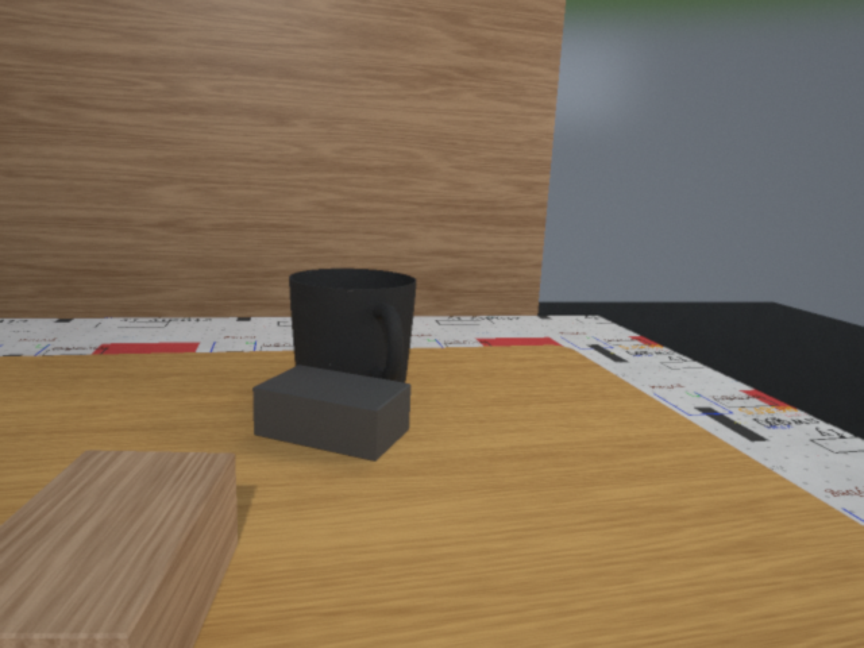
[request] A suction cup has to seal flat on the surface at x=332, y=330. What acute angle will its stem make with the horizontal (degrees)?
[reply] 4
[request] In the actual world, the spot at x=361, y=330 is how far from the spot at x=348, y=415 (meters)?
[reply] 0.09
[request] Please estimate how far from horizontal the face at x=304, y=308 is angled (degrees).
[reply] 87
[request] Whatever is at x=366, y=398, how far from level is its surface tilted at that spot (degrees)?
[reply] 0
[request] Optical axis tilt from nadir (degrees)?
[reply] 76
